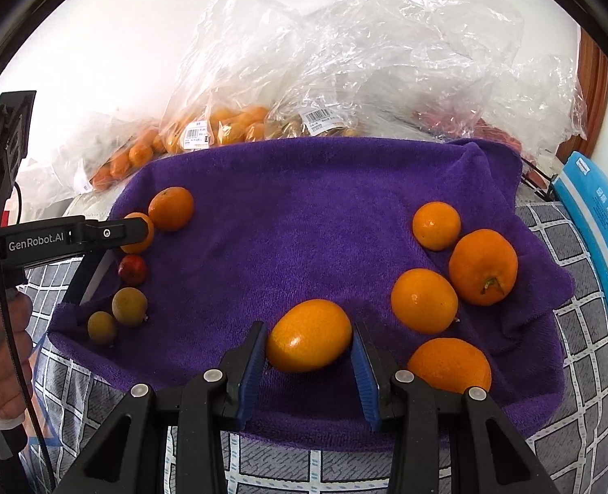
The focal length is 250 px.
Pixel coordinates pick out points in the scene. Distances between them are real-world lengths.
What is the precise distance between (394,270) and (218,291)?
0.363ft

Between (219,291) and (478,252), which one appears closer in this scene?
(478,252)

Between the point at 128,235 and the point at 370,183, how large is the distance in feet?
0.613

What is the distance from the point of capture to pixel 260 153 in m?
0.211

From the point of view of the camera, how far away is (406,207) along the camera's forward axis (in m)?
0.172

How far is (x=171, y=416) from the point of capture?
58mm

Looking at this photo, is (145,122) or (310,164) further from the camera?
(145,122)

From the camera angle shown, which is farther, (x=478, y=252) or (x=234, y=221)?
(x=234, y=221)

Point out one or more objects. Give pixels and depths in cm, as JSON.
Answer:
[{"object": "oval orange", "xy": [309, 336], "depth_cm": 10.0}]

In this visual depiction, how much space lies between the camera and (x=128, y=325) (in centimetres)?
13.2

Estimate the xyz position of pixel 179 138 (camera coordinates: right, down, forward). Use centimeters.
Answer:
(-16.9, -15.1, 29.1)

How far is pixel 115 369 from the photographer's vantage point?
9.1 centimetres

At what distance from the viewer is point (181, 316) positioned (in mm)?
143

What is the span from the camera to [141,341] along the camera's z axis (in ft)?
0.436

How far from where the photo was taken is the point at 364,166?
7.93 inches

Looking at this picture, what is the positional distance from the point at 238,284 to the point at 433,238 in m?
0.125

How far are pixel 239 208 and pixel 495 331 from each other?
20.3 cm

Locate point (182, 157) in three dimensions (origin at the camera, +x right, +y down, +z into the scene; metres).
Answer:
(-0.122, -0.091, 0.220)
